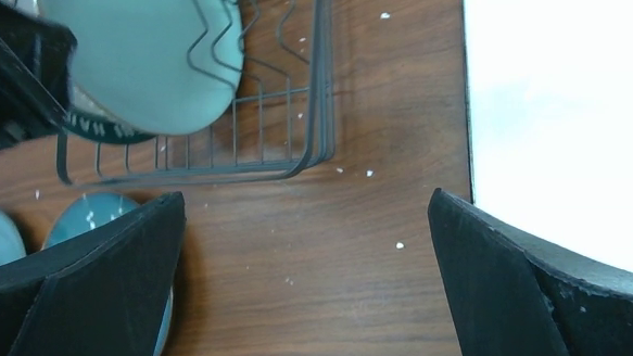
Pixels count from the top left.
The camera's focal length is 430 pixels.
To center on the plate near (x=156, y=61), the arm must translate left.
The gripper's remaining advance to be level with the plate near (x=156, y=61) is 0.196 metres.
